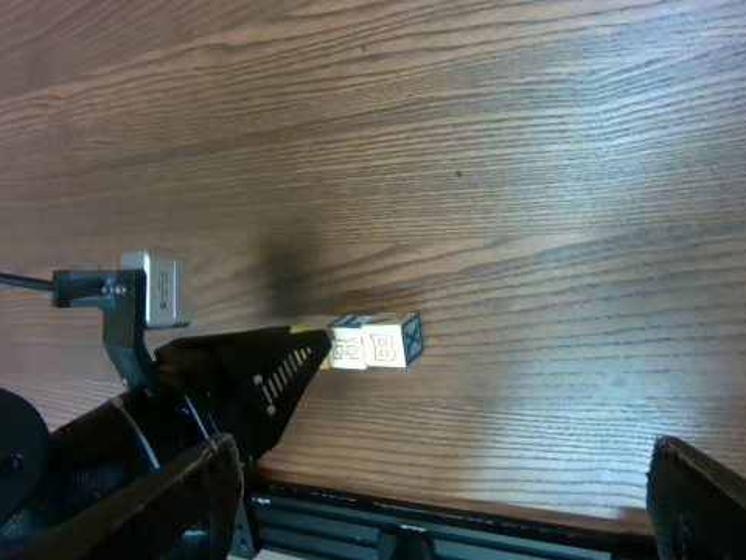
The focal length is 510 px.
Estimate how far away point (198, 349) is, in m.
0.29
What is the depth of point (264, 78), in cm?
35.9
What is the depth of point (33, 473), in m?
0.18
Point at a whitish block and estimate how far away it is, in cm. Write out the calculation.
Position in the image: (392, 329)
Edge pixels: (364, 339), (423, 339)
Apparent size = 423 - 364 = 59 px
Physical size ≈ 4.1 cm
Depth = focal length × physical size / apparent size = 510 × 4.1 / 59 = 35.4 cm
